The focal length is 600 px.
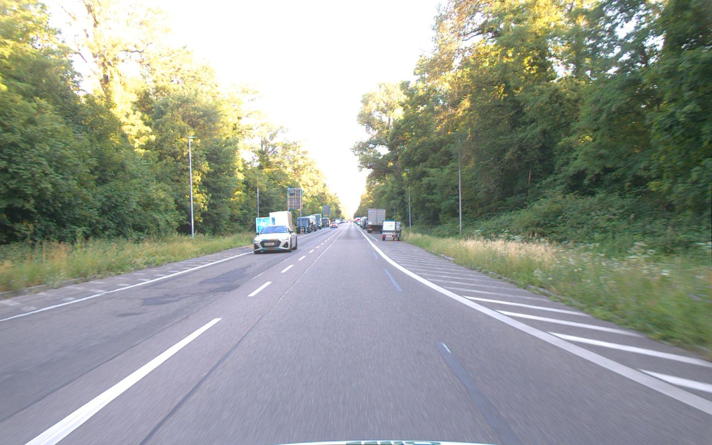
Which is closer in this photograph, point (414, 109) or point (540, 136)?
point (540, 136)

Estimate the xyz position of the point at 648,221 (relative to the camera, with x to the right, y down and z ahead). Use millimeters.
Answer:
(11013, 104, 23008)

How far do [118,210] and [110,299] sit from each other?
884 inches

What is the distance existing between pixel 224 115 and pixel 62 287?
163 ft

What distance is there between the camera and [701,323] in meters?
7.53

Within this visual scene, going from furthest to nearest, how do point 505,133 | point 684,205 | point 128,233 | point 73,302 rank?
point 505,133, point 128,233, point 684,205, point 73,302

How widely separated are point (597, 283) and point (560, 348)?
4037 millimetres

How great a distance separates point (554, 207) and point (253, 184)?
170 ft

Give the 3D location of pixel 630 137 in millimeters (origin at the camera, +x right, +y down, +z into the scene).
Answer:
(13586, -3898, 30209)

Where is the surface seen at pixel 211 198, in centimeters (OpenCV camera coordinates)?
(-1480, -190, 5909)

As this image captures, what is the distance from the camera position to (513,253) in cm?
1748

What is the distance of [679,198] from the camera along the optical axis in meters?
21.3

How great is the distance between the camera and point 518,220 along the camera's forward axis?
3081 cm

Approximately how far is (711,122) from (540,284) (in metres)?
10.6

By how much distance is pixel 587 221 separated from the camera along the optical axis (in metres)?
25.0

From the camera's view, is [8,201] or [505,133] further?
[505,133]

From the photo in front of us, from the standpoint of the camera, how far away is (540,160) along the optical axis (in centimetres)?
4603

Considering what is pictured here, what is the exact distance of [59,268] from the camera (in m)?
18.1

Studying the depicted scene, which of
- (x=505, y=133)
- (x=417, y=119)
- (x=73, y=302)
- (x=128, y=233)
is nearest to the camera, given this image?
(x=73, y=302)

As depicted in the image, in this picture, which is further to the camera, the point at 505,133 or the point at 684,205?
the point at 505,133

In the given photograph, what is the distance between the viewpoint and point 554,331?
8455 millimetres

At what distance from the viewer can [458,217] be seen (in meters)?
55.7

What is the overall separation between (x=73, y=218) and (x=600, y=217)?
23977 mm
